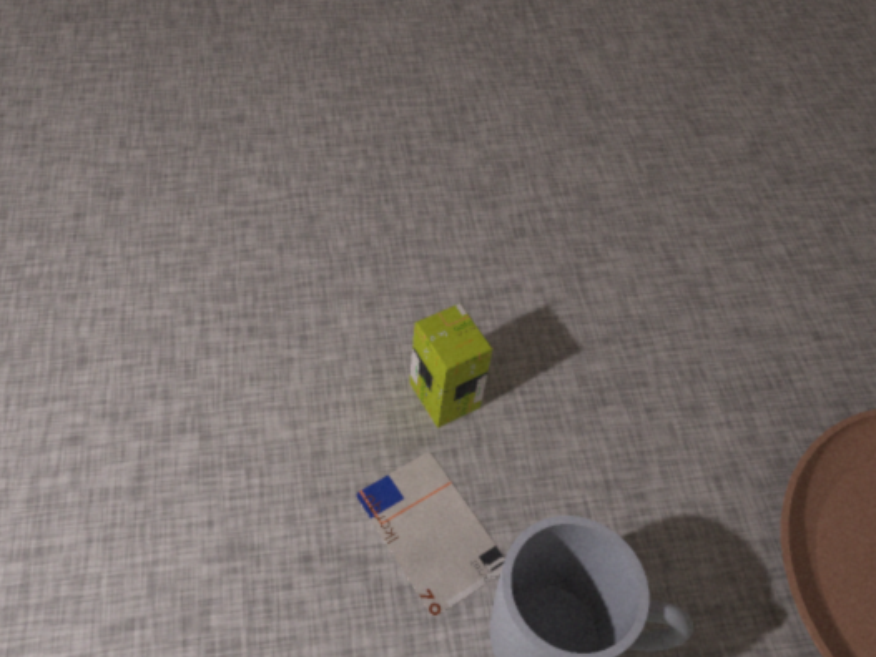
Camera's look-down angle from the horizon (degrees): 56°
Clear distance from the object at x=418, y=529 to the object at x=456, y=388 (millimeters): 18 mm
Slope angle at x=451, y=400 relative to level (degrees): 90°
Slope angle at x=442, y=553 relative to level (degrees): 0°
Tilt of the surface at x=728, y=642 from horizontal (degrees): 0°
